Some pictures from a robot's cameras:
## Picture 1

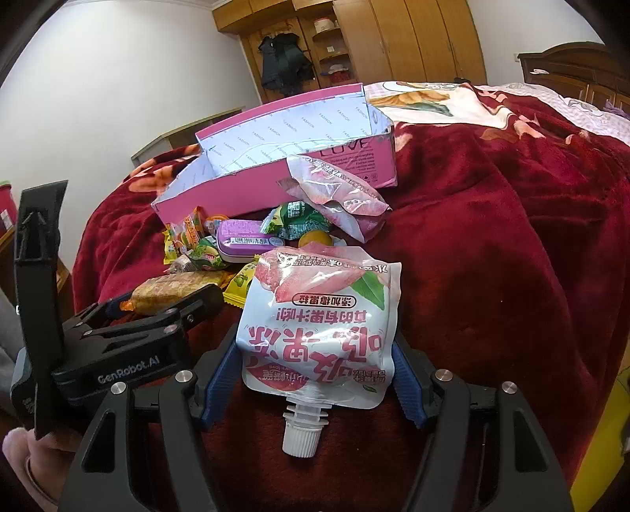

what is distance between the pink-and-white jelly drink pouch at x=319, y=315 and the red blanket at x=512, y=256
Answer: 4.4 inches.
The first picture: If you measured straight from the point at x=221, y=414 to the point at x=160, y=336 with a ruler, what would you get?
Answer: 1.8 inches.
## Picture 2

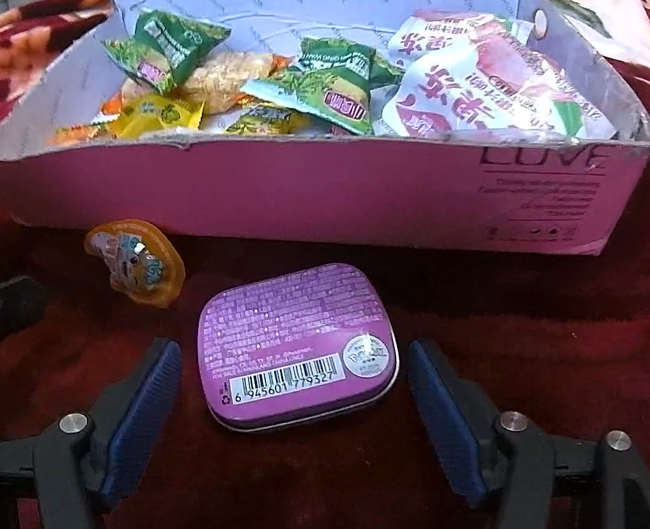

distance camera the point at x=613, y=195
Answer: 4.0 inches.
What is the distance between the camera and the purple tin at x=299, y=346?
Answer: 4.3 inches.
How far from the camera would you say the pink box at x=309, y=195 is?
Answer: 4.6 inches.
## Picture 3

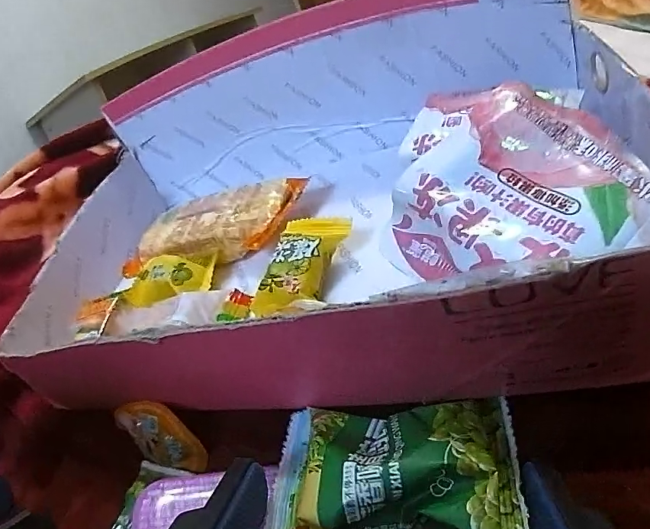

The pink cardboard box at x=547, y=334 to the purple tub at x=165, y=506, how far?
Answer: 4.4 inches.
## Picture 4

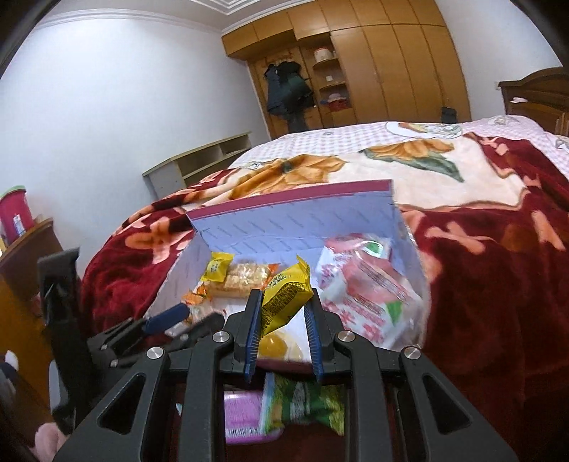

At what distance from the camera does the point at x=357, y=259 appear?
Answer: 6.5 inches.
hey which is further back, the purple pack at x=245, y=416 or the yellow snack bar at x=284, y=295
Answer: The purple pack.
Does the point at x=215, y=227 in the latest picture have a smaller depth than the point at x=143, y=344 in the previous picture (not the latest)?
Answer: No.
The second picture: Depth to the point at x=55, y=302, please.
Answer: 5.6 inches.
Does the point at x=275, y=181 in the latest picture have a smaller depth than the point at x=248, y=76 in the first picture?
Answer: Yes.
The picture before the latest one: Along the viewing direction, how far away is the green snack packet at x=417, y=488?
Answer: 3.9 inches.
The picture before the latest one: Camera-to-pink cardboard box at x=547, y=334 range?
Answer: 3.9 inches.
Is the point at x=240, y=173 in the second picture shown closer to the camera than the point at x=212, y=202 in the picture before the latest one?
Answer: Yes.
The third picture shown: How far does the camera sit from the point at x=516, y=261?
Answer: 4.6 inches.
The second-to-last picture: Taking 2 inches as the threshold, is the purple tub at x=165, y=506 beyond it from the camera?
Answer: Yes.
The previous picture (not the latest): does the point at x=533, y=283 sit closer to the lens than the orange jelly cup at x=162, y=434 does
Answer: Yes.
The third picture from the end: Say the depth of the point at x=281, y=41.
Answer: 9.2 inches.
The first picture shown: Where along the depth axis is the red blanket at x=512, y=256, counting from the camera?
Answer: 4.0 inches.
